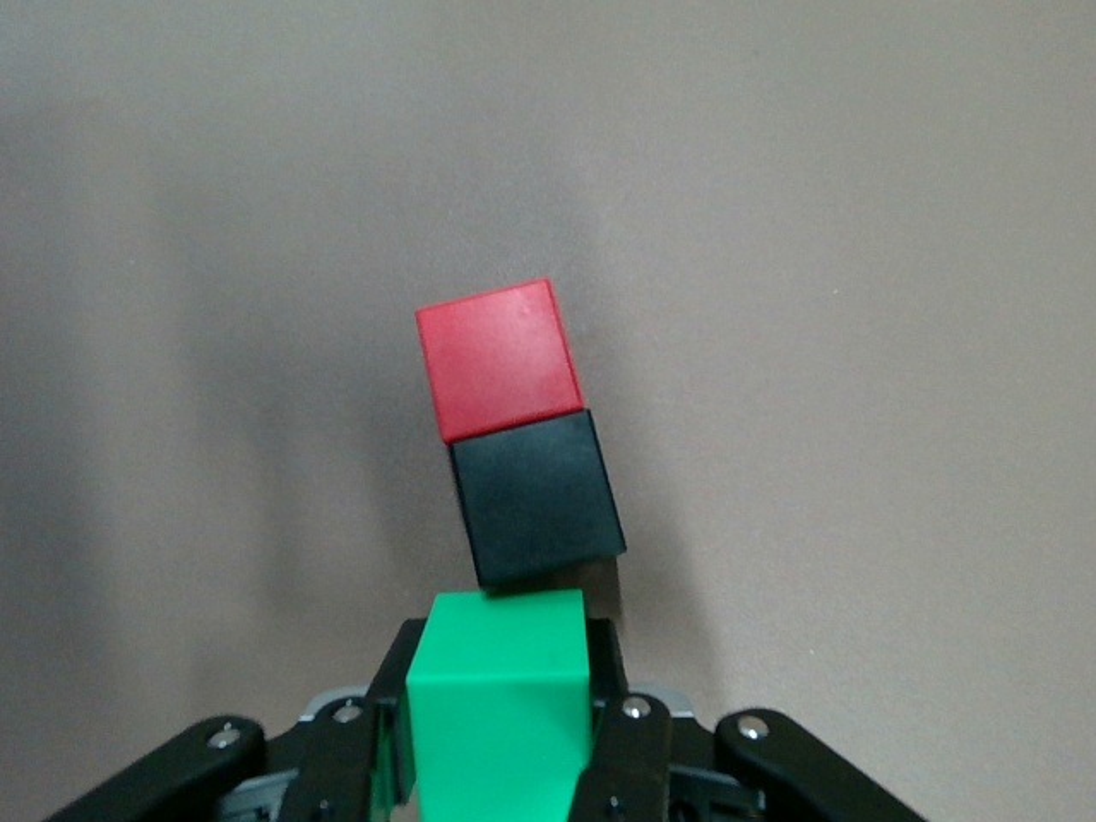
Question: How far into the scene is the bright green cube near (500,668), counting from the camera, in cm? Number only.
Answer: 12.8

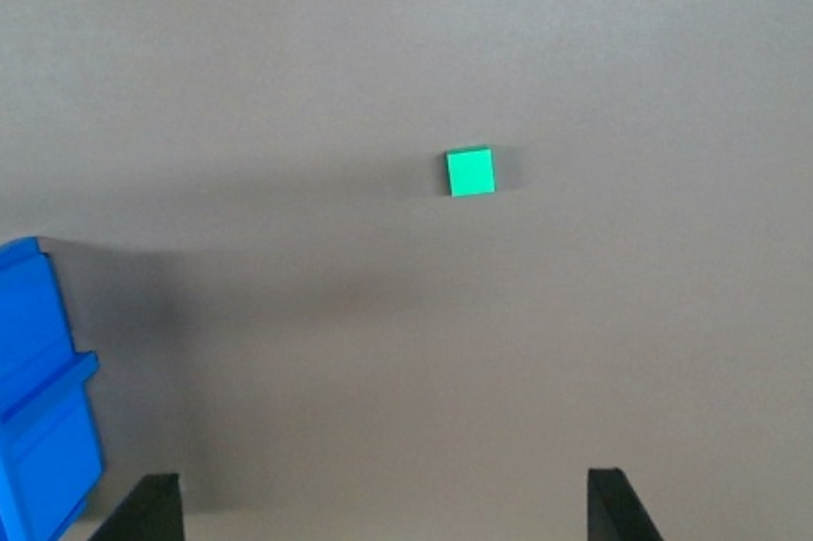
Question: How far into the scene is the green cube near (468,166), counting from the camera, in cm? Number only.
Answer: 56.0

